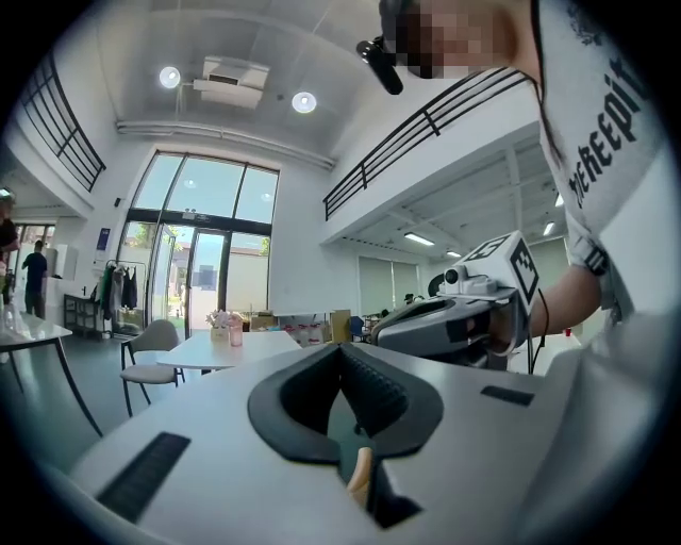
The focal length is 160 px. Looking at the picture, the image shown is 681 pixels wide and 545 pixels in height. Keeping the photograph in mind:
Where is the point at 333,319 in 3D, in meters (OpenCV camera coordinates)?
(-0.091, 1.253, 3.744)

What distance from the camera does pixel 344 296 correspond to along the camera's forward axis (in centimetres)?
425.6

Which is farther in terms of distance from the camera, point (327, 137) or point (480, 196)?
point (327, 137)

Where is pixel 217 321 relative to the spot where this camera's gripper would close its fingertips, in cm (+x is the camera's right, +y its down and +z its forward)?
(-79.8, 30.4, 77.2)

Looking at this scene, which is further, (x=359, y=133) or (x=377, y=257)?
(x=377, y=257)

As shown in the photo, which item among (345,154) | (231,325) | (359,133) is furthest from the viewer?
(345,154)

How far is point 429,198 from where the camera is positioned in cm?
245.0

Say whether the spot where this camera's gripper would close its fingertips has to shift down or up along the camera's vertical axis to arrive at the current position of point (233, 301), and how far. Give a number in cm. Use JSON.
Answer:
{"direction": "down", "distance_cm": 68.3}

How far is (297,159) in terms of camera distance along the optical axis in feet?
13.25

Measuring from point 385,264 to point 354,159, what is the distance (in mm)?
3512

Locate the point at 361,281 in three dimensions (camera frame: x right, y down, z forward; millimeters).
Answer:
(719, 406, 4751)

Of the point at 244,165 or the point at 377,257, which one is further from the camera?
the point at 377,257

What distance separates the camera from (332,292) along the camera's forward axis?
13.374 feet

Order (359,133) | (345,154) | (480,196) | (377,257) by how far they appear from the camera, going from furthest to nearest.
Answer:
1. (377,257)
2. (345,154)
3. (359,133)
4. (480,196)

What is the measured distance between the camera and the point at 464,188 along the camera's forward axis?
2037mm

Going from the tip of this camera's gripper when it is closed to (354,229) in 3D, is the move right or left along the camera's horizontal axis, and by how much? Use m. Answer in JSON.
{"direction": "right", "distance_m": 0.352}

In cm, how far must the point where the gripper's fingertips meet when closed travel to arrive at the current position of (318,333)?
321.4

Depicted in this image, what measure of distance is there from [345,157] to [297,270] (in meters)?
3.22

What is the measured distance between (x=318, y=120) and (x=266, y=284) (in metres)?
4.58

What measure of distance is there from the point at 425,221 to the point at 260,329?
157.17 inches

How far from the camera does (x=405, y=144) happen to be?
2082 mm

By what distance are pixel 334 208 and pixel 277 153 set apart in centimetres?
231.5

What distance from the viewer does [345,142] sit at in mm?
3689

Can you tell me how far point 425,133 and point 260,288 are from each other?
14.069ft

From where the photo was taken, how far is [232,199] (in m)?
3.32

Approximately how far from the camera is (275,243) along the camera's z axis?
11.501ft

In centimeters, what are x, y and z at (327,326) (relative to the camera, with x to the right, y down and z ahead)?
(-22.2, 128.0, 338.3)
